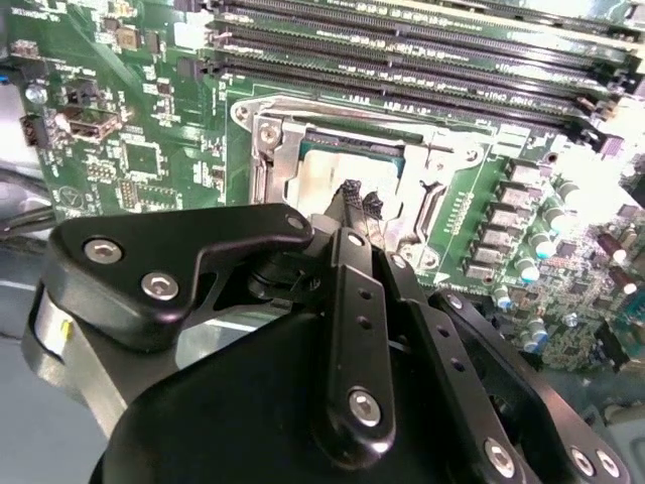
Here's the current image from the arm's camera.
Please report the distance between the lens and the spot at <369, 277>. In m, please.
0.10 metres.

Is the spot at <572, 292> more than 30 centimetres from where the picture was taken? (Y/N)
N.

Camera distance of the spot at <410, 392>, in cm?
8 centimetres.

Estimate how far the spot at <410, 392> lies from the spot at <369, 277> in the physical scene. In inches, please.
1 inch.

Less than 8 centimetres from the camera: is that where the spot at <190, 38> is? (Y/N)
N.

